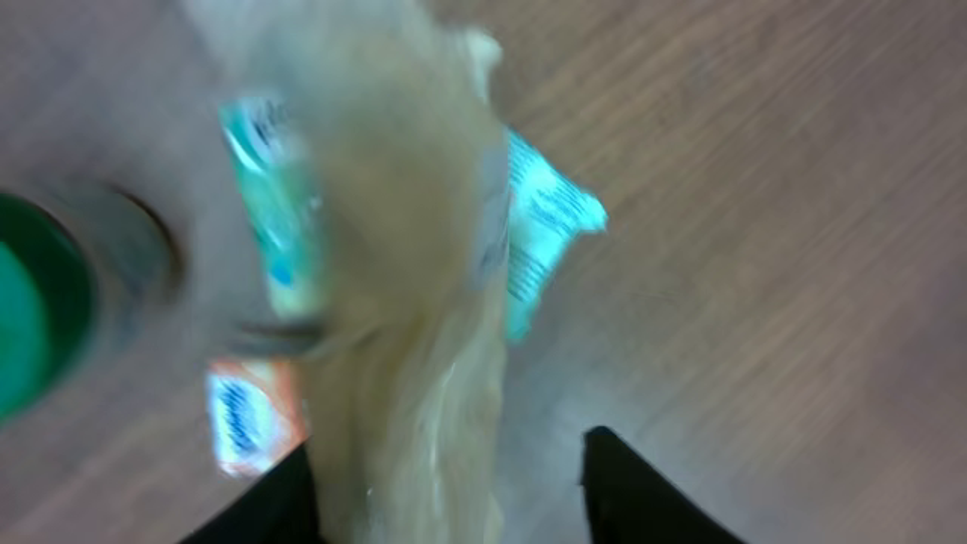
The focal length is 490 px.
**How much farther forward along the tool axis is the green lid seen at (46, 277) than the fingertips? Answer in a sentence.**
The forward offset of the green lid seen at (46, 277) from the gripper's fingertips along the gripper's axis is 0.038 m.

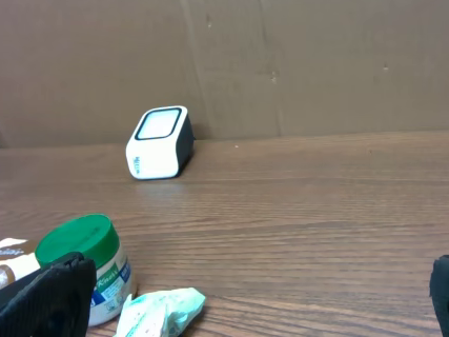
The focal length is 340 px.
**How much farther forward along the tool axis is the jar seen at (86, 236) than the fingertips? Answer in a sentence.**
The forward offset of the jar seen at (86, 236) from the gripper's fingertips along the gripper's axis is 0.174 m.

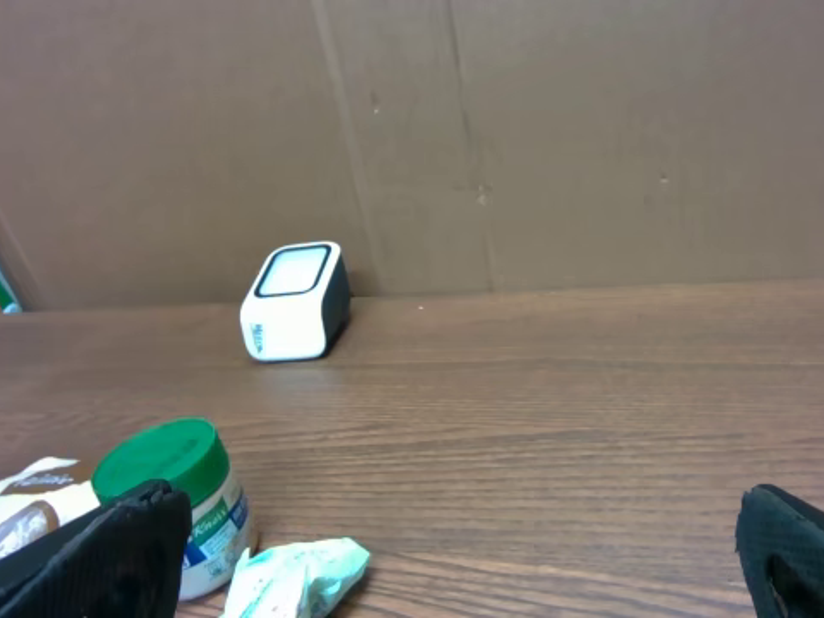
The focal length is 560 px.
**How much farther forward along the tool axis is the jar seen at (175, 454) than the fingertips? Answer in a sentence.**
The forward offset of the jar seen at (175, 454) from the gripper's fingertips along the gripper's axis is 0.173 m.

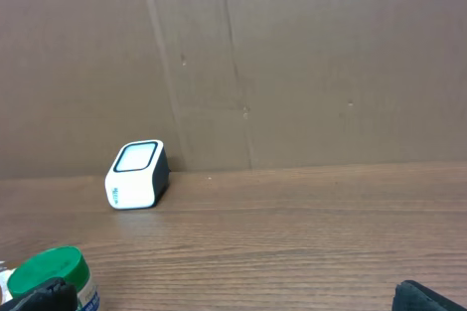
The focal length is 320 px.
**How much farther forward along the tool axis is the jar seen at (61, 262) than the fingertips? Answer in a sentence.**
The forward offset of the jar seen at (61, 262) from the gripper's fingertips along the gripper's axis is 0.176 m.

